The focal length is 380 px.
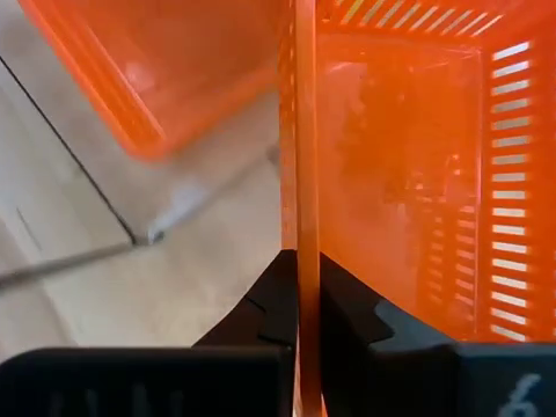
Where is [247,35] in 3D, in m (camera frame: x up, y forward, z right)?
(0.098, 0.213, -0.018)

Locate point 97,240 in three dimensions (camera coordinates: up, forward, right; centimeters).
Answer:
(-2.2, 25.6, -12.4)

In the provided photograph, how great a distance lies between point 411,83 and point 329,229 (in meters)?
0.085

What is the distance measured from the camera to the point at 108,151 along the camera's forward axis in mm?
215

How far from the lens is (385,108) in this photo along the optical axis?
0.188m

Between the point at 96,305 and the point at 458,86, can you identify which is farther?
the point at 96,305

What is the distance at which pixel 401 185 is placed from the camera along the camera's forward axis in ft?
0.629

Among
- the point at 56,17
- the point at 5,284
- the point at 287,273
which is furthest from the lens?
the point at 5,284

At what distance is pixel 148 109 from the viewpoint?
0.208 m

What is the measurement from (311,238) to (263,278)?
0.046ft

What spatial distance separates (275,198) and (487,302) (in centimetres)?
14.2

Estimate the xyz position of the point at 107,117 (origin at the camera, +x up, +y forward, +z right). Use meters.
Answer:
(0.036, 0.148, -0.068)

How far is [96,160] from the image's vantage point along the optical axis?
0.215 m

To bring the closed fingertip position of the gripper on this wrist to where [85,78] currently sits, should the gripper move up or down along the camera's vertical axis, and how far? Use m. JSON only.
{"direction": "up", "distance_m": 0.071}

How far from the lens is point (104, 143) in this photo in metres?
0.215

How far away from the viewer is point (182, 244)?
26.0 cm

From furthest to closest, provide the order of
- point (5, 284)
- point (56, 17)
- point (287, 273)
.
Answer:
point (5, 284) > point (56, 17) > point (287, 273)

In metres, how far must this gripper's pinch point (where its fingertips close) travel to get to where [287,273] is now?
0.024

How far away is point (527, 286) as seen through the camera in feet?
0.609

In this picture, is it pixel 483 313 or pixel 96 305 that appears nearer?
pixel 483 313

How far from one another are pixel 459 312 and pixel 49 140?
278 mm

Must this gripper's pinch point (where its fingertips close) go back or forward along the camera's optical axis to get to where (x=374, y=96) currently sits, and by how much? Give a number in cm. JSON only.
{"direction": "forward", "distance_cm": 7.8}

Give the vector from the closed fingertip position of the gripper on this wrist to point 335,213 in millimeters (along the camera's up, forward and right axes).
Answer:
(16, 75, 19)

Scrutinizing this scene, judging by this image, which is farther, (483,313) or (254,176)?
(254,176)

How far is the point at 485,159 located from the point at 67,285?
0.888ft

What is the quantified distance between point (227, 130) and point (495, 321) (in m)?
0.179

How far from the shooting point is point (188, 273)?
26.0 centimetres
